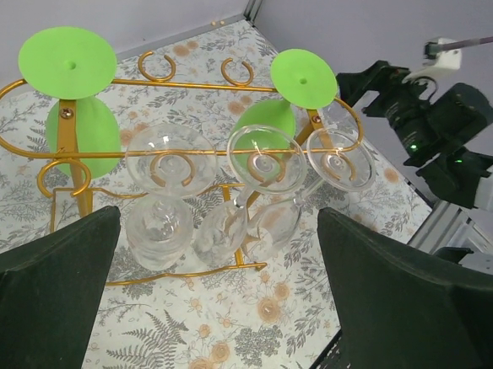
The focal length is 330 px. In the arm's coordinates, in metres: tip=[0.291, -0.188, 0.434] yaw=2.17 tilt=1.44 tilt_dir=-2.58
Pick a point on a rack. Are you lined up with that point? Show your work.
Rack: at (67, 154)
Where the gripper would land, going straight down: (138, 324)
Gap right in the picture ≈ -0.087 m
Gap up in the picture ≈ 0.071 m
Picture right, in the arm's axes = (cos(yaw), sin(yaw)) = (cos(2.17), sin(2.17)) = (-0.564, 0.826)
Picture up, in the arm's axes = (-sin(yaw), cos(yaw)) = (-0.826, -0.564)
Move = gap right × picture right + gap up × picture up = -0.087 × (-0.564, 0.826) + 0.071 × (-0.826, -0.564) = (-0.010, -0.112) m
Target = tip + move = (0.291, -0.188) + (-0.010, -0.112) = (0.281, -0.300) m
Length of the move = √((-0.010)² + (-0.112)²) = 0.112 m
Lined up (within 0.02 m)? 0.112 ≥ 0.02, so no
